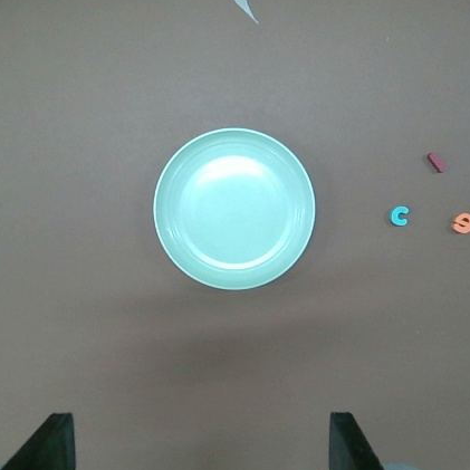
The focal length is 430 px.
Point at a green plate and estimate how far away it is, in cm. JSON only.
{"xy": [235, 205], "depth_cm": 54.9}
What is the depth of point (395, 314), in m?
0.577
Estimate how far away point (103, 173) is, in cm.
54.9
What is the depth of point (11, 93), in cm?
53.4
